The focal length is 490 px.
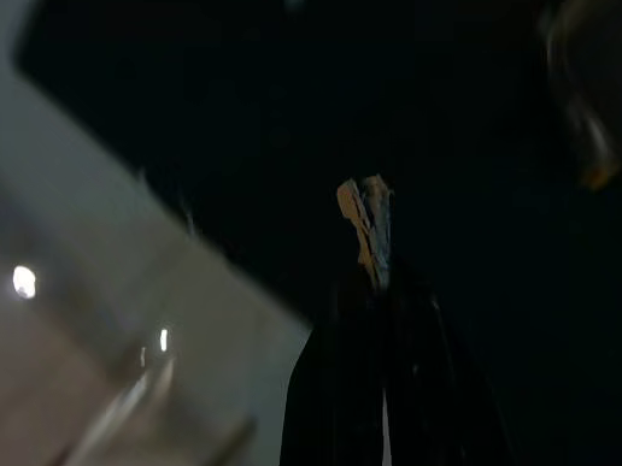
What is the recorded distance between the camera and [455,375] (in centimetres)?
7.2

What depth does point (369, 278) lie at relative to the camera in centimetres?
10.3

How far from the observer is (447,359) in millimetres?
74

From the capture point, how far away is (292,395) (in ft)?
0.306

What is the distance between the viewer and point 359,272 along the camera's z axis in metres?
0.105

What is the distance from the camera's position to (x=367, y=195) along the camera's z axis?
121 millimetres

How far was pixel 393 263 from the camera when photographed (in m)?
0.102

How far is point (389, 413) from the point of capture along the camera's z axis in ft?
0.266
